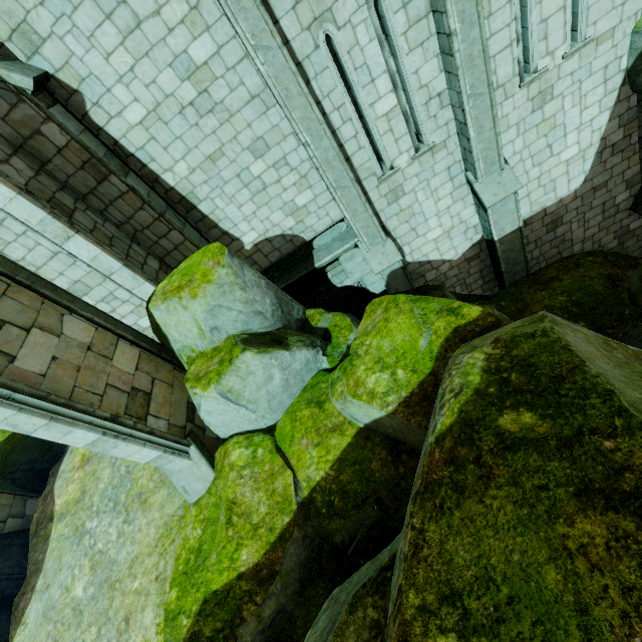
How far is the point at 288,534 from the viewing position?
4711 mm

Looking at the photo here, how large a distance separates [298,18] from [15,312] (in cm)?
638

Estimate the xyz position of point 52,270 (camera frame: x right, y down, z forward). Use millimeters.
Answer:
(-6018, -1136, 7199)

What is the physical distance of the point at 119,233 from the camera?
7.37 m

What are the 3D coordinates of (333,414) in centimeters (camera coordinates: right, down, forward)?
(22, 168, 574)

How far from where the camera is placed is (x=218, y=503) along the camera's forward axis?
224 inches

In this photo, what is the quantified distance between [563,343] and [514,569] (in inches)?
82.5

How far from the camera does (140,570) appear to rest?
6.09 meters

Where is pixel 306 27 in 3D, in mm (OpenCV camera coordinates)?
(-250, -5049, 5523)

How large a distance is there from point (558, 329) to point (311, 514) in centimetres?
418

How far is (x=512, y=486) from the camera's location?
8.20ft

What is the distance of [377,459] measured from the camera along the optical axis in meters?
4.84

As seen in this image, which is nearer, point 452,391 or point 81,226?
point 452,391

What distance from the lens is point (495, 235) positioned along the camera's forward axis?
8.48 m

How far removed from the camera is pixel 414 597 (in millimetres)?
2502

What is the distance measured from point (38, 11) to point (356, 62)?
18.0 feet

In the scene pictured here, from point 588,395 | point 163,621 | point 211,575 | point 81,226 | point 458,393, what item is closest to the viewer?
point 588,395

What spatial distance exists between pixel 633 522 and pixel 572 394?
939 mm

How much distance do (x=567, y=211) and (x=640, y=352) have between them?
762 centimetres

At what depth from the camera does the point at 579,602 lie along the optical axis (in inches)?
79.2

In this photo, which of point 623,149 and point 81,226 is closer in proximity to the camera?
point 81,226

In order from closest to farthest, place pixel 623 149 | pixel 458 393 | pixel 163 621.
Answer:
pixel 458 393
pixel 163 621
pixel 623 149

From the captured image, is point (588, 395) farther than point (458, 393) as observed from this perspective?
No
